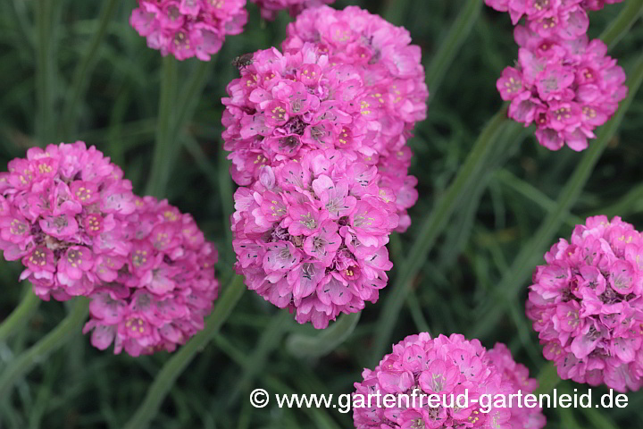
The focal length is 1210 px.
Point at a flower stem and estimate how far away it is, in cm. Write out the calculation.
Position in the image: (438, 225)
Edges: (371, 361), (504, 109)
Size in the image = √((504 - 371)² + (361 - 109)²) = 285 px
Actual size ≈ 4.2 cm
Depth = focal length · actual size / size in the image = 1210 · 4.2 / 285 = 17.8 cm
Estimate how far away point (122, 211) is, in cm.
15.7
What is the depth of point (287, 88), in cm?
14.6
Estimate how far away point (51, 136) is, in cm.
20.3
